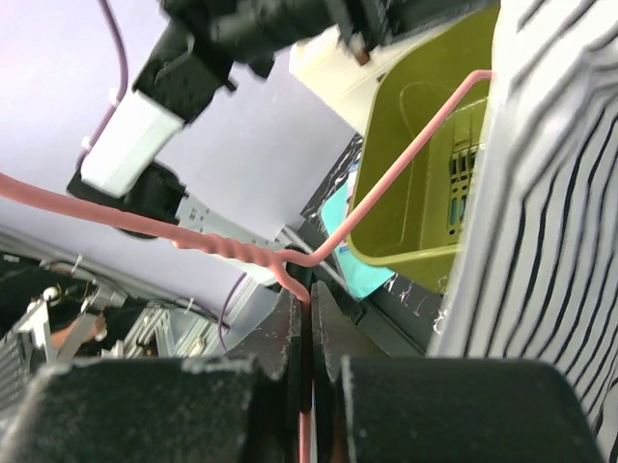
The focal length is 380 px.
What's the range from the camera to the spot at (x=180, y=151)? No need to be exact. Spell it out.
Eighty centimetres
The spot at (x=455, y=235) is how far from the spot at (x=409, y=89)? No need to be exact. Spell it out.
Twenty-seven centimetres
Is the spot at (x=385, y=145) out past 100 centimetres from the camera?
No
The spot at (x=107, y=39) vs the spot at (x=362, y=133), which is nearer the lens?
The spot at (x=107, y=39)
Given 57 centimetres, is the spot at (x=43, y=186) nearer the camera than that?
No
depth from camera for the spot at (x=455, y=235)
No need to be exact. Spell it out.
Fifty-six centimetres
